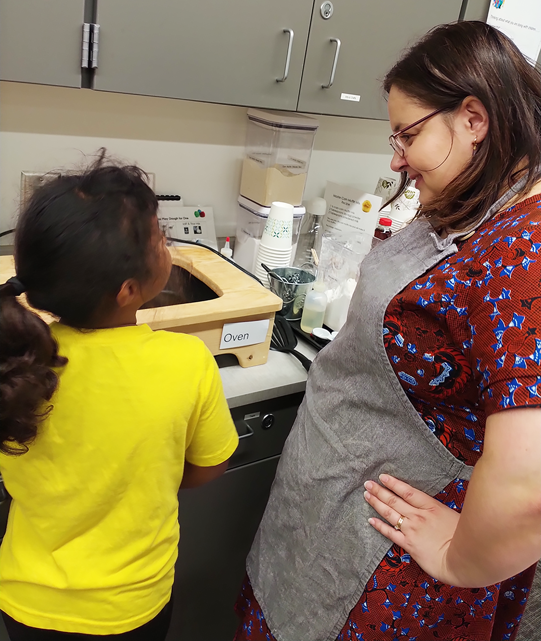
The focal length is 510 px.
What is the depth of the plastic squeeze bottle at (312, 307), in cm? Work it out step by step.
Opposite edges: (320, 281), (309, 334)
Real size ≈ 13.3 cm
Size in pixels = sqrt((320 - 309)^2 + (334 - 281)^2) = 54 px
Distance = focal length * real size / size in pixels = 510 * 13.3 / 54 = 125.6 cm
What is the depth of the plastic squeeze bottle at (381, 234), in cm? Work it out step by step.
Opposite edges: (380, 217), (373, 247)
Real size ≈ 10.2 cm
Size in pixels = sqrt((380 - 373)^2 + (247 - 217)^2) = 31 px
Distance = focal length * real size / size in pixels = 510 * 10.2 / 31 = 167.8 cm
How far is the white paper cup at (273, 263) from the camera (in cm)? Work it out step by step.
Opposite edges: (275, 248), (268, 288)
Real size ≈ 11.1 cm
Size in pixels = sqrt((275 - 268)^2 + (288 - 248)^2) = 41 px
Distance = focal length * real size / size in pixels = 510 * 11.1 / 41 = 138.1 cm
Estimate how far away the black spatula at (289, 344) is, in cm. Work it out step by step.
Opposite edges: (275, 315), (308, 370)
Real size ≈ 15.5 cm
Size in pixels = sqrt((308 - 275)^2 + (370 - 315)^2) = 64 px
Distance = focal length * real size / size in pixels = 510 * 15.5 / 64 = 123.5 cm
